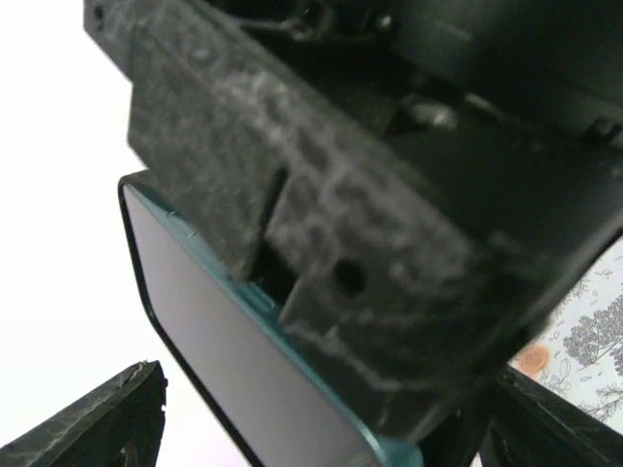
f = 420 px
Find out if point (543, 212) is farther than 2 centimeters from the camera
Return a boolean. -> True
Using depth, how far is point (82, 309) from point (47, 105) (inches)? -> Approximately 7.6 inches.
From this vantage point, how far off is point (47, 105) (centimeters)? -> It's 36.8 centimeters away.
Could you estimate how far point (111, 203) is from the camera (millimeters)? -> Roughly 399 millimeters.
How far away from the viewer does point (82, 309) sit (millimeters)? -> Close to 406 millimeters.
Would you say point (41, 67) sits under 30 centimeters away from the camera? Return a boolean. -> False
